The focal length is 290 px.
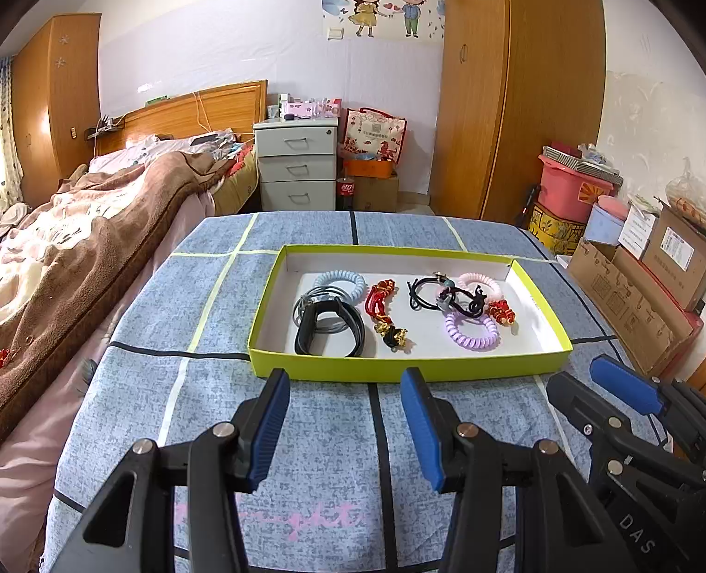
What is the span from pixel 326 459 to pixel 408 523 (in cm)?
6.9

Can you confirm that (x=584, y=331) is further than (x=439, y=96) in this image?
No

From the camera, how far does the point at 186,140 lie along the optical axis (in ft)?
4.27

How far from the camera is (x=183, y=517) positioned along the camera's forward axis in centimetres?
10.9

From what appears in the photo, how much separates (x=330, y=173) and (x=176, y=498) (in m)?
1.40

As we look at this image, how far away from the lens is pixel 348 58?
1310 mm

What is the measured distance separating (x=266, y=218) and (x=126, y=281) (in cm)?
34.4

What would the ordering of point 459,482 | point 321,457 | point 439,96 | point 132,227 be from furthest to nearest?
point 439,96 > point 132,227 > point 321,457 > point 459,482

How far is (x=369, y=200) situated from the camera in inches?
65.64

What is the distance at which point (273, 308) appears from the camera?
0.26 m

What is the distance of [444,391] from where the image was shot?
20.5 centimetres

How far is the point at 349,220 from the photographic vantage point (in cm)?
43.1

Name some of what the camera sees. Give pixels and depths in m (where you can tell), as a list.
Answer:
- shallow yellow-green tray [394, 369]: 0.197 m
- brown blanket [93, 246]
- purple coil tie [470, 330]
- black wristband [330, 330]: 0.247 m
- blue coil tie [341, 281]

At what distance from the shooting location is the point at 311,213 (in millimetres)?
448

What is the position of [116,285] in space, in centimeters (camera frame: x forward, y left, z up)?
(42.5, 47.1, 1.0)

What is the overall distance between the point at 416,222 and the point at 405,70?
1.54 metres

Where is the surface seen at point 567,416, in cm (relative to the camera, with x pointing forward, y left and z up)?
(9.7, -10.3, -6.0)

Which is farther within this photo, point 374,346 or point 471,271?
point 471,271
